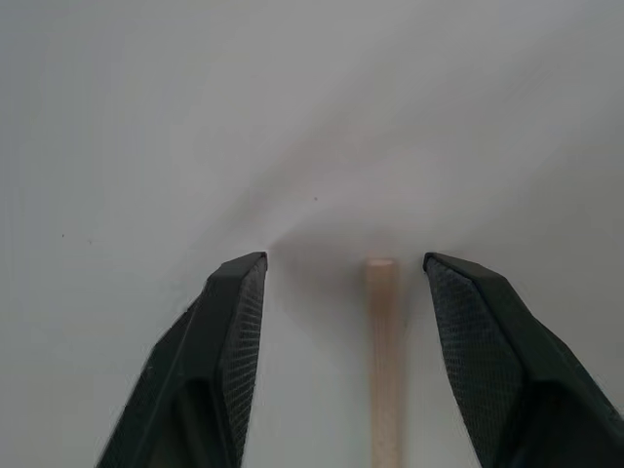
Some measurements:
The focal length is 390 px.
By how much does the camera's distance to the spot at pixel (348, 243) exceed its distance to the spot at pixel (219, 341)? -> 4.2 centimeters
Distance of the spot at pixel (385, 183) from the lens? -> 10.1 centimeters
Between the spot at pixel (192, 244) and the spot at pixel (499, 317), which is at greater depth? -> The spot at pixel (192, 244)
the depth at the spot at pixel (342, 316)? -> 10.8 centimeters
How far into the scene is the spot at pixel (268, 222), counting from the camera? -> 10.8 centimeters
How far would I have to move to get from the spot at pixel (192, 244) to the spot at pixel (499, 317) in a straight line? -> 8.3 centimeters
